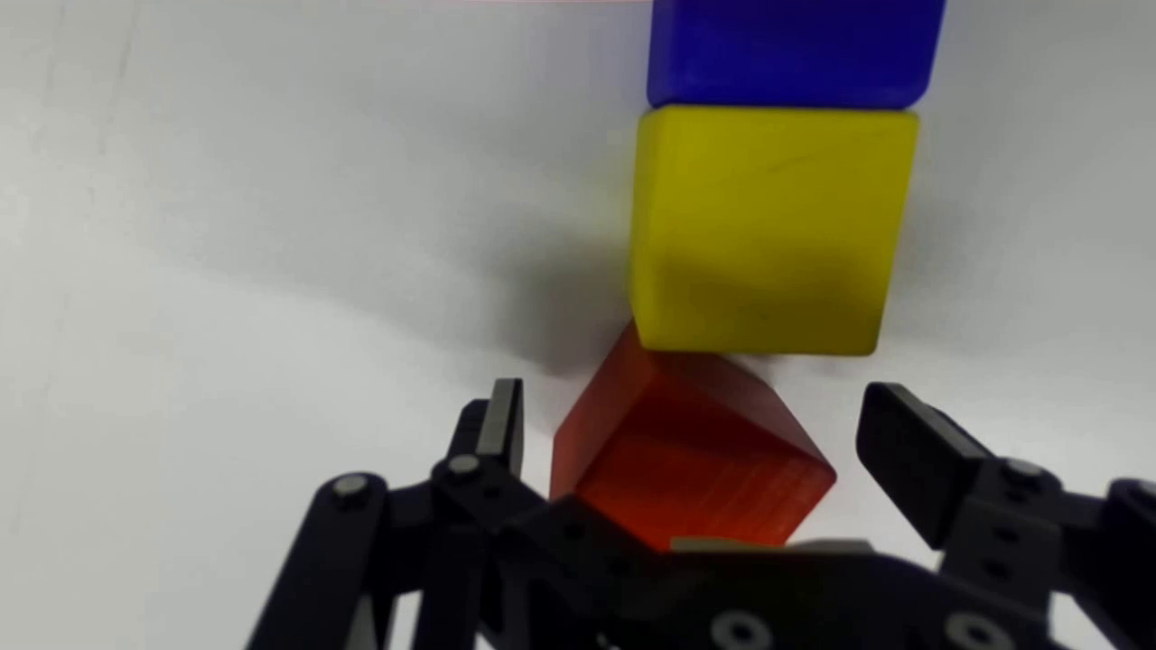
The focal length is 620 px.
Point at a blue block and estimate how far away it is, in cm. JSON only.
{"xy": [744, 52], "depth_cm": 11.4}
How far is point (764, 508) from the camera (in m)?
0.143
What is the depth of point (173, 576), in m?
0.211
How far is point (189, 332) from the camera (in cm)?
18.5
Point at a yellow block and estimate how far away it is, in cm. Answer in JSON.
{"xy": [769, 183], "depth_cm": 12.1}
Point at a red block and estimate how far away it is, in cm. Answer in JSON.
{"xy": [688, 454], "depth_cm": 13.9}
